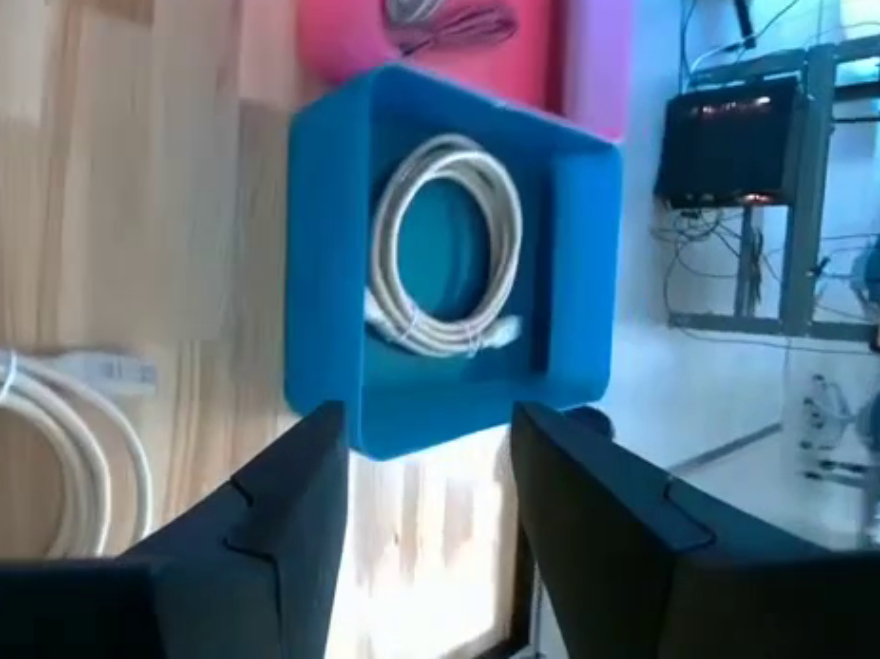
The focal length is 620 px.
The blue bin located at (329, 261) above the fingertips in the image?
yes

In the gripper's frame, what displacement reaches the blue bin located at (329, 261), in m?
left by 0.036 m, then down by 0.024 m, then forward by 0.194 m

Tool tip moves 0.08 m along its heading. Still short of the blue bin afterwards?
yes

